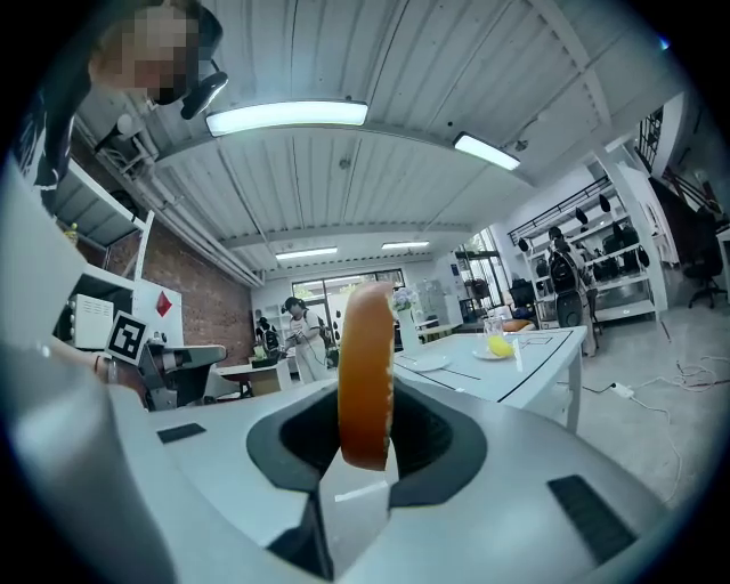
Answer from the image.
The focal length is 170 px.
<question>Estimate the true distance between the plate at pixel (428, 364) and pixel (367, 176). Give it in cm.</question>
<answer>245.4cm</answer>
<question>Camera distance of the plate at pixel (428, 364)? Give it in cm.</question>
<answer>62.3cm</answer>
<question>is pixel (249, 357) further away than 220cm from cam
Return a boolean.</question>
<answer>True</answer>
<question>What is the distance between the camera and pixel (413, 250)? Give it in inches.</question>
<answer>197.4in</answer>
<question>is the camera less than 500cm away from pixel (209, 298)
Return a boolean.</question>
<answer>True</answer>
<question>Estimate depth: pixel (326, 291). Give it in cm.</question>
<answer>493.4cm</answer>
